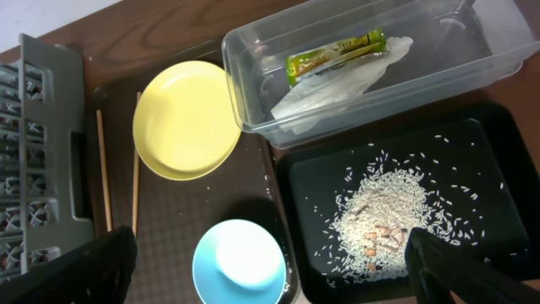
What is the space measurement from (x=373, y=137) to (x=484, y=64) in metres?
0.138

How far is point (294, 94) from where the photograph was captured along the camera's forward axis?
36.6 centimetres

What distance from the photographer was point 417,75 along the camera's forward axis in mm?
360

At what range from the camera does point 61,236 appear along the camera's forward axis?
0.400 m

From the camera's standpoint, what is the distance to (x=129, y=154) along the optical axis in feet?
1.475

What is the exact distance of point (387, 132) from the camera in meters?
0.355

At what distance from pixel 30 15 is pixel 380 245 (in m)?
0.708

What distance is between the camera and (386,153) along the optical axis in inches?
13.92

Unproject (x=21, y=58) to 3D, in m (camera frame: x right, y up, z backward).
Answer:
(-0.368, 0.138, -0.406)

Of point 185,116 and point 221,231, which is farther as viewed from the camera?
point 185,116

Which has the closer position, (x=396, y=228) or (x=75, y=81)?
(x=396, y=228)

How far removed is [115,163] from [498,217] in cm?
54.1

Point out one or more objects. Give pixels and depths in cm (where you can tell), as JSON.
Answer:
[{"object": "shallow glossy black rectangular tray", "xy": [472, 169], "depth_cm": 32.6}, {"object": "yellow-green snack wrapper", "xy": [335, 51], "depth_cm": 36.6}, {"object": "crumpled white napkin", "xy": [338, 84], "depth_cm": 35.5}, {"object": "clear rectangular plastic tub", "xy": [472, 51]}]

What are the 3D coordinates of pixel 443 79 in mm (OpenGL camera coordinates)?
(167, 67, -258)

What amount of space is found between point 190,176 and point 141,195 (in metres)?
0.095

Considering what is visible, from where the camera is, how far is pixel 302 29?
384 mm

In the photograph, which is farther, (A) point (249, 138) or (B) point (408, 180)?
(A) point (249, 138)

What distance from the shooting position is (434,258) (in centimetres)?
7.7
